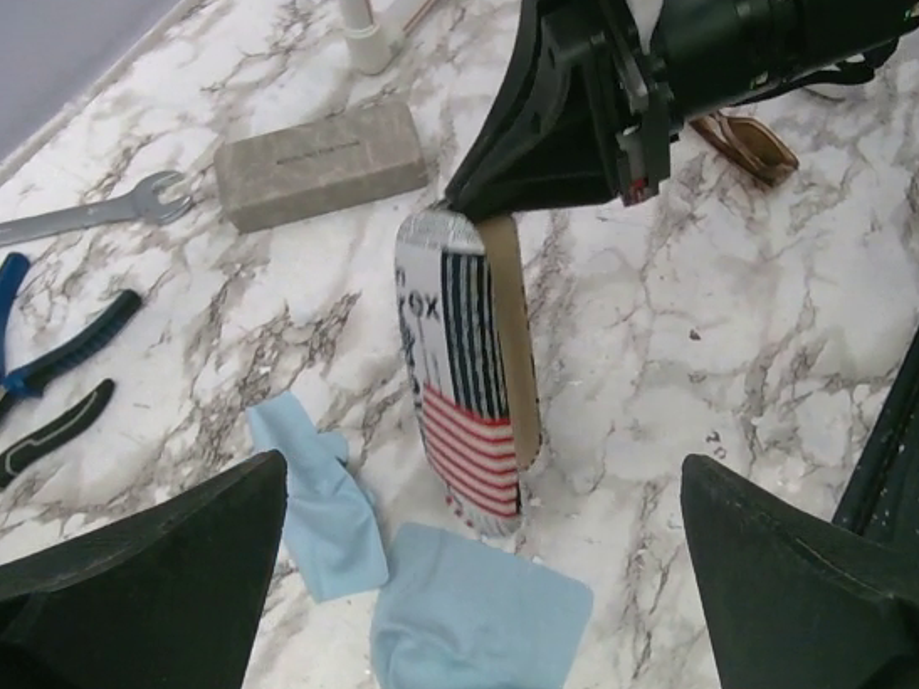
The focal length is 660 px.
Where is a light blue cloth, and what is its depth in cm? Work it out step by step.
Pixel: (479, 625)
Edges: (375, 611), (566, 675)
Size in the image = sqrt((566 - 375)^2 + (675 - 611)^2) = 201 px
Actual size ≈ 12.9 cm
Depth = focal length * actual size / size in the image = 660 * 12.9 / 201 = 42.4 cm
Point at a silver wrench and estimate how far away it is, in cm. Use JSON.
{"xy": [143, 202], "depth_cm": 54.1}
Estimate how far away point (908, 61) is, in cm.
58.2
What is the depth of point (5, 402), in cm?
47.2
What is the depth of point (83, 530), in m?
0.449
